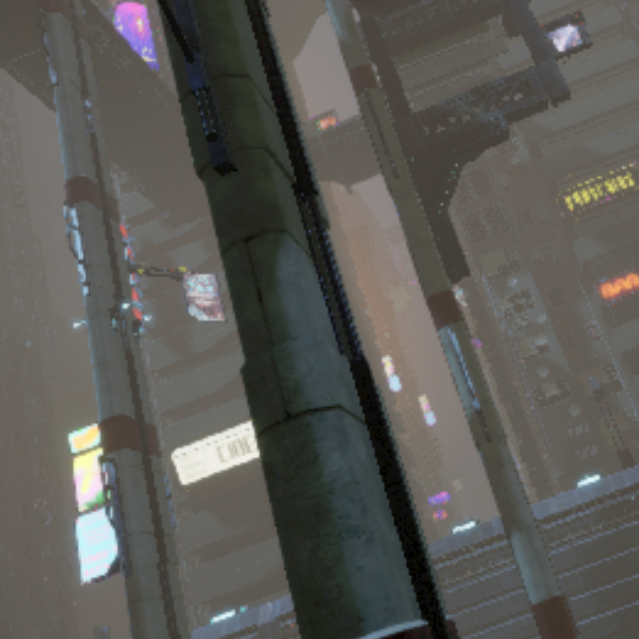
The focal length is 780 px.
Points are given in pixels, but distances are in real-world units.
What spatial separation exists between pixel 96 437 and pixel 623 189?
33256 mm

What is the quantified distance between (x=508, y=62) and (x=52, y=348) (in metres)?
49.6

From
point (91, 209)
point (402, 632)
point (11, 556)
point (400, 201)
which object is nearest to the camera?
point (402, 632)

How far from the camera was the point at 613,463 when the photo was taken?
4336cm

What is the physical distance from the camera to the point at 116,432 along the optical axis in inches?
997

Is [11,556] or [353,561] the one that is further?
[11,556]

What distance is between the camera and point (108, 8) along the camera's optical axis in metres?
63.6

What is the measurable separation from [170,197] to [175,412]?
557 inches

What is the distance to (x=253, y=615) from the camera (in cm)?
3606

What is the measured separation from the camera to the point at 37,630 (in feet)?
202

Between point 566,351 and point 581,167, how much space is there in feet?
37.9

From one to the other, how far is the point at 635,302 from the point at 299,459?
41.1 m

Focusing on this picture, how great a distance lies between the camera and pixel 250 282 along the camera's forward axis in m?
7.15

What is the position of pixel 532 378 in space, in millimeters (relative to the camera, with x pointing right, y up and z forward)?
(12799, -3445, 45011)

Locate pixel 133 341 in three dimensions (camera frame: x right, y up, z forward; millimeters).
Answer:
(-5971, -666, 28177)

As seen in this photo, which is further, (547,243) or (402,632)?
(547,243)

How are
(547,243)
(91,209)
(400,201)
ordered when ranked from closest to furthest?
(400,201)
(91,209)
(547,243)

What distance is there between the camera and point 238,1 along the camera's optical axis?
356 inches

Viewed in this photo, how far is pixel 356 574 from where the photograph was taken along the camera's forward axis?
6.00m

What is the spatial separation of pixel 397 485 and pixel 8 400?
66.4m

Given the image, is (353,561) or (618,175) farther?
(618,175)

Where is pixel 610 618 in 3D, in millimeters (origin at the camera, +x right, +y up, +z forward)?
(11650, -11794, 30028)

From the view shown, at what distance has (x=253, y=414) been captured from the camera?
268 inches
